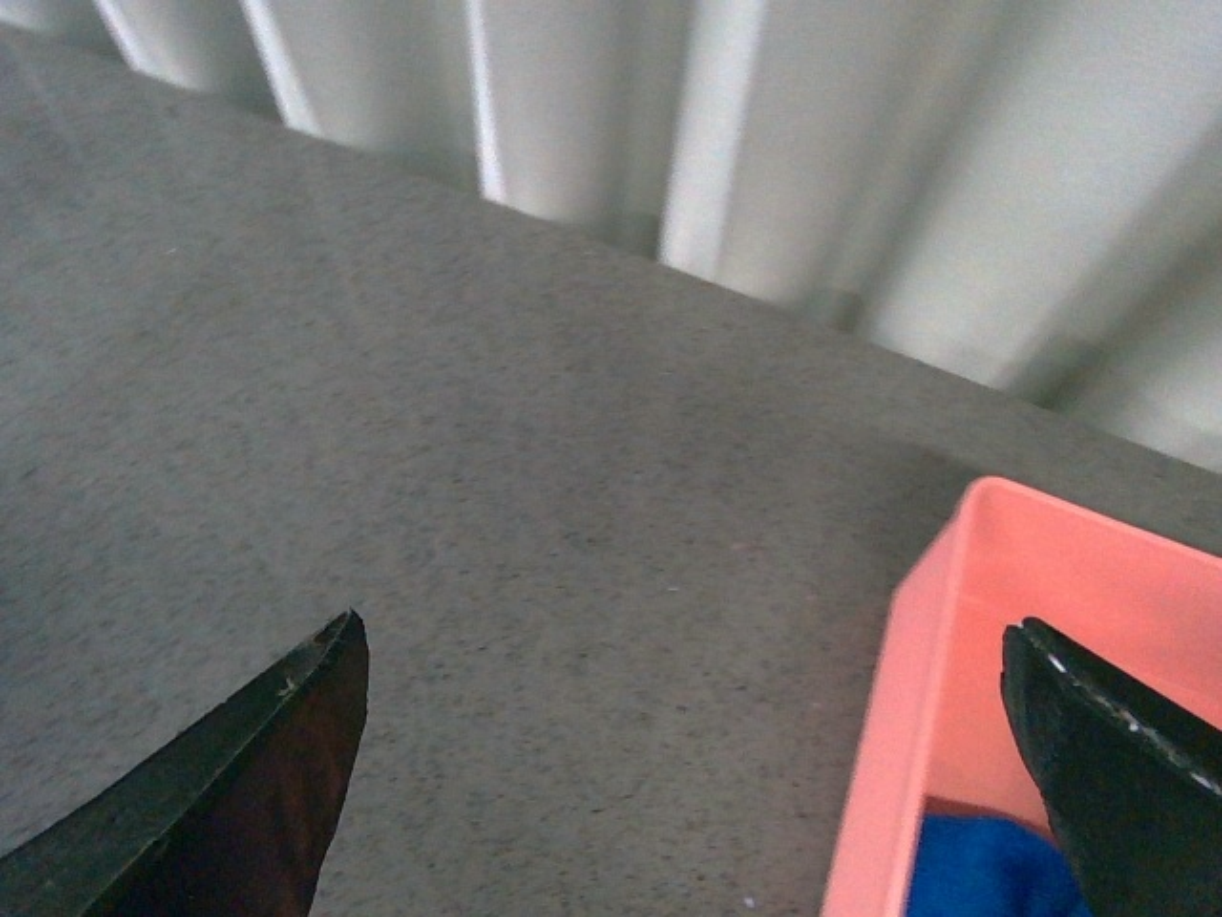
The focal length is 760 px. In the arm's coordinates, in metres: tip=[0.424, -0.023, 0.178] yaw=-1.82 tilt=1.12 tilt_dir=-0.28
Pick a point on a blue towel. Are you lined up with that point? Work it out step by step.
Blue towel: at (969, 868)
Spot straight below the gripper: (589, 878)
Error right in the image ≈ 0.170 m
Error up in the image ≈ 0.005 m
Image right, in the arm's axes = (cos(yaw), sin(yaw)) = (cos(-1.82), sin(-1.82)) = (-0.247, -0.969)
Image up, in the arm's axes = (-sin(yaw), cos(yaw)) = (0.969, -0.247)
Move = error right × image right + error up × image up = 0.170 × (-0.247, -0.969) + 0.005 × (0.969, -0.247) = (-0.037, -0.166) m
New position = tip + move = (0.424, -0.023) + (-0.037, -0.166) = (0.387, -0.189) m
Distance to move = √((-0.037)² + (-0.166)²) = 0.170 m
Lined up (within 0.02 m)? 0.170 ≥ 0.02, so no
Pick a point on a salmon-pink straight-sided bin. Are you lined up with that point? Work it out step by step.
Salmon-pink straight-sided bin: at (1020, 553)
Spot straight below the gripper: (589, 878)
Error right in the image ≈ 0.200 m
Error up in the image ≈ 0.132 m
Image right, in the arm's axes = (cos(yaw), sin(yaw)) = (cos(-1.82), sin(-1.82)) = (-0.247, -0.969)
Image up, in the arm's axes = (-sin(yaw), cos(yaw)) = (0.969, -0.247)
Move = error right × image right + error up × image up = 0.200 × (-0.247, -0.969) + 0.132 × (0.969, -0.247) = (0.079, -0.226) m
New position = tip + move = (0.424, -0.023) + (0.079, -0.226) = (0.503, -0.249) m
Distance to move = √(0.079² + (-0.226)²) = 0.239 m
Lined up (within 0.02 m)? 0.239 ≥ 0.02, so no
